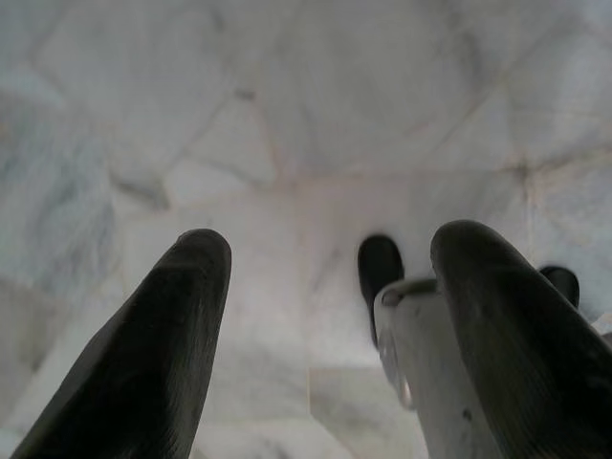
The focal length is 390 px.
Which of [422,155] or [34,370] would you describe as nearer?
[422,155]

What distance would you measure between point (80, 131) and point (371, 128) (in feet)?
1.642

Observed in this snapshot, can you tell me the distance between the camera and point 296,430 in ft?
2.179

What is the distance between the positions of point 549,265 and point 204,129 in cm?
59.8

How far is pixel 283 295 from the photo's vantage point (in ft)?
2.133

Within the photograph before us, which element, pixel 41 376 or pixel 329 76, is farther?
pixel 41 376

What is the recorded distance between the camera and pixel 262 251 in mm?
649

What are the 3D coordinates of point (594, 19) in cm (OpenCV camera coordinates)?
(43.0, -31.8, 58.5)

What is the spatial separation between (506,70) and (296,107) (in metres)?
0.331

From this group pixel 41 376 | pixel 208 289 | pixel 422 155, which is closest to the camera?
pixel 208 289

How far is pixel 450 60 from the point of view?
603 mm

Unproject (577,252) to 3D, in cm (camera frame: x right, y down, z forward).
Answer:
(41.8, 3.6, 60.3)

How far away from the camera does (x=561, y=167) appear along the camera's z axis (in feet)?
1.965

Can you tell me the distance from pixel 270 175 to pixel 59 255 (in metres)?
0.406

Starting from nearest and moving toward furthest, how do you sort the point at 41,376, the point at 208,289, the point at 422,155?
the point at 208,289 → the point at 422,155 → the point at 41,376

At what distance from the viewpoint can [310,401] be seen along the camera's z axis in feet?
2.160

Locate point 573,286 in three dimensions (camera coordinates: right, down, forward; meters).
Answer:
(0.407, 0.087, 0.596)

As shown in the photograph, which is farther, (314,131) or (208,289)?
(314,131)

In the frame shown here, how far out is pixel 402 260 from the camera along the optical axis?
0.628 m

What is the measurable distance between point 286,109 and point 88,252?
42.8cm

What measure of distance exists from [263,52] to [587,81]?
50.5 centimetres

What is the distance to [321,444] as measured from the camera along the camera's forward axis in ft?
2.170

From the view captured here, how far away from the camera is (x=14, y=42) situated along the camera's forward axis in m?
0.726
